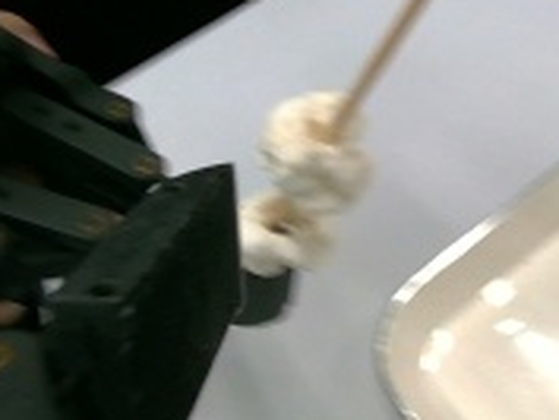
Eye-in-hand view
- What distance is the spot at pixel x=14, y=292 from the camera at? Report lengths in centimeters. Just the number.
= 17.4
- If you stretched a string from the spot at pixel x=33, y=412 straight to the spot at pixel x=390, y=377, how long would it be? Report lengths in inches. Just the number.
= 5.7
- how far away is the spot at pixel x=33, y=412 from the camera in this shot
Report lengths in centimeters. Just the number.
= 6.4
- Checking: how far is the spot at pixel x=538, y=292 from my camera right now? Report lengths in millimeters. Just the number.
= 208
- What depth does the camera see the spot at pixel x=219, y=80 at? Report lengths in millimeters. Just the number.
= 426
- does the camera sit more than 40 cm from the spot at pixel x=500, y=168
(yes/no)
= No.
